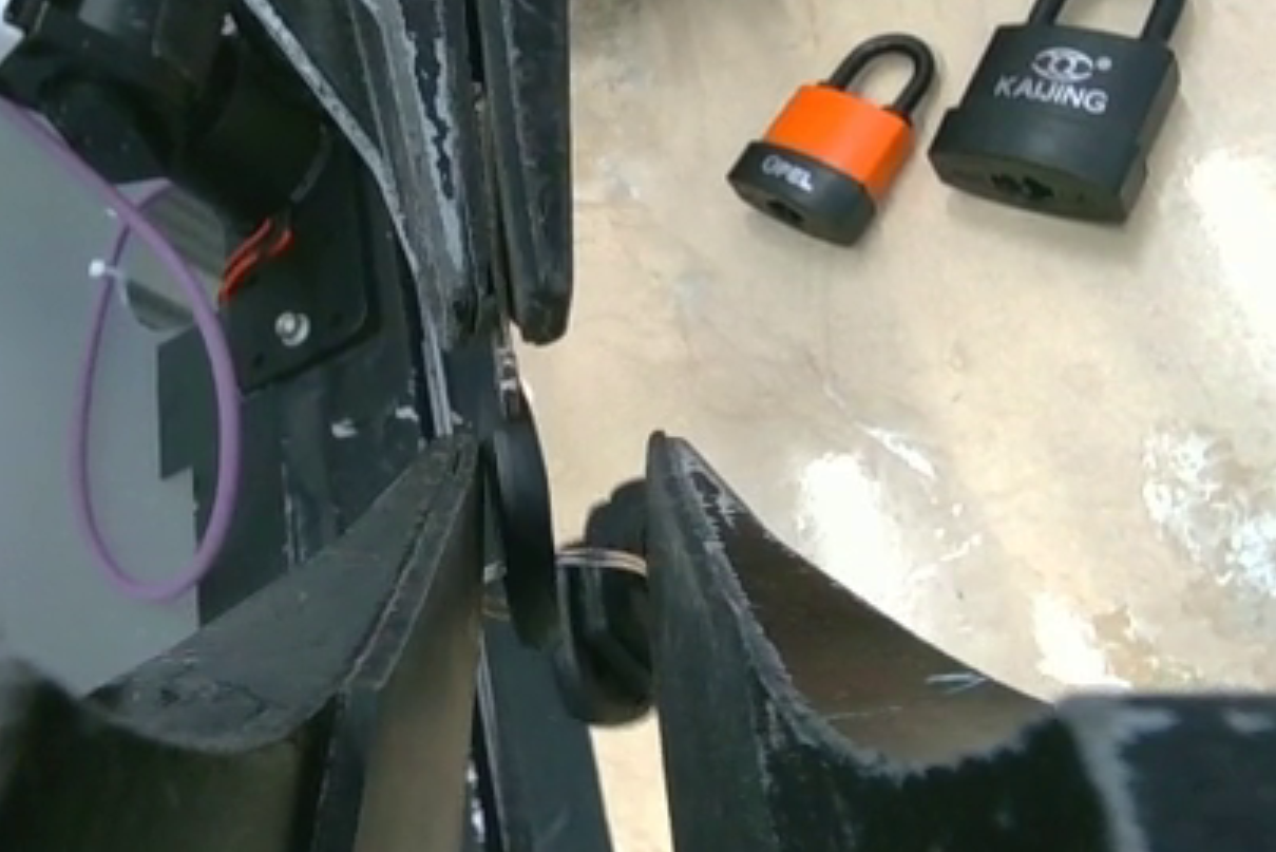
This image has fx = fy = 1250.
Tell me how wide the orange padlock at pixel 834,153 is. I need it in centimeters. About 4.0 centimeters.
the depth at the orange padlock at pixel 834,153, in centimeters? About 38.2 centimeters.
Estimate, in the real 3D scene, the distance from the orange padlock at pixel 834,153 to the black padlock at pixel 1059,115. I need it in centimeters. About 6.7 centimeters.
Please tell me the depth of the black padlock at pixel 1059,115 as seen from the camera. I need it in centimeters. About 34.2 centimeters.
